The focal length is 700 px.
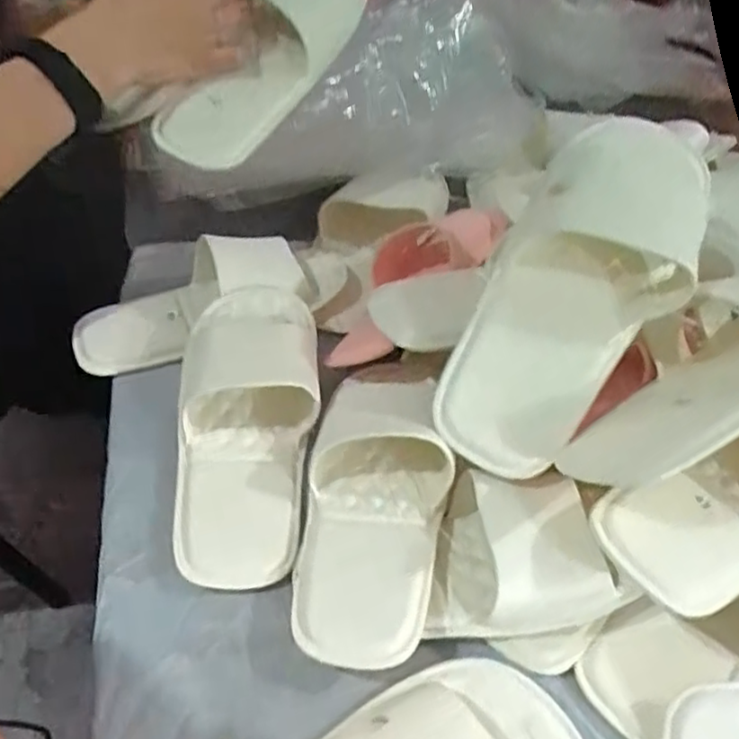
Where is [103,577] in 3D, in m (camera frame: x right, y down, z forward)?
(-0.168, 0.132, 0.445)

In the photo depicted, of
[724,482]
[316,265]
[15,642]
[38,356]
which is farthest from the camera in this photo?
[15,642]

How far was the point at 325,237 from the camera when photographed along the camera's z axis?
679 millimetres

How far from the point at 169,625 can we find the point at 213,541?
0.06 meters

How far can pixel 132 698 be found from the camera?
1.282 feet

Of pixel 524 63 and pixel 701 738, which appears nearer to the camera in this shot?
pixel 701 738

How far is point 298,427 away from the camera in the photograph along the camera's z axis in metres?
0.53

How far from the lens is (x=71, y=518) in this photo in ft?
4.05

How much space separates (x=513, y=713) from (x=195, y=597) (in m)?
0.20

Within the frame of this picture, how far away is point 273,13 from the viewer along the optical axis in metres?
0.66

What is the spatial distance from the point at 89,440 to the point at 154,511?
746 mm

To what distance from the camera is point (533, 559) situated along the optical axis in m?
0.42

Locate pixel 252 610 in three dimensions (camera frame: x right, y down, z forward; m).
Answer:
(-0.071, 0.147, 0.427)

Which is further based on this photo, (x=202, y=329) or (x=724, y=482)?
(x=202, y=329)

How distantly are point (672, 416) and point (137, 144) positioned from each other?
0.54 meters

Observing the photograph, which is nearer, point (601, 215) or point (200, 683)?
point (200, 683)

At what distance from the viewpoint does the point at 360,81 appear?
0.70m

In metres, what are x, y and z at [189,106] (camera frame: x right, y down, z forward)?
(-0.161, -0.235, 0.629)

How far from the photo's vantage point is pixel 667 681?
16.59 inches

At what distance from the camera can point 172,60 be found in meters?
0.59

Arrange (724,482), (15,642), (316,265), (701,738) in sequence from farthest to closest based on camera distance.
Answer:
1. (15,642)
2. (316,265)
3. (724,482)
4. (701,738)

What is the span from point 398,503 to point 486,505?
0.206 feet

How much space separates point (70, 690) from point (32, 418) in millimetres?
414
